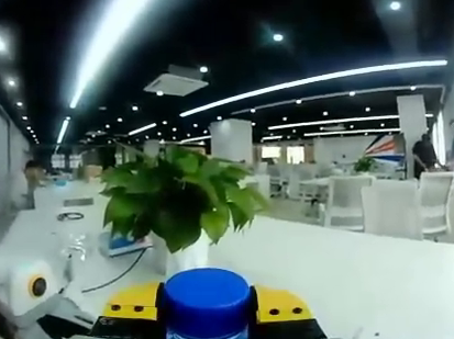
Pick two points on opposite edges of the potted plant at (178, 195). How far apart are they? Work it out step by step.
Physical size ≈ 24.9 cm
Opposite edges: (133, 238), (218, 159)
Size in pixels = √((218 − 133)² + (238 − 159)²) = 116 px
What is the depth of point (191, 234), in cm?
45.2
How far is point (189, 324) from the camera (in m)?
0.08
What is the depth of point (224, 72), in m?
3.67
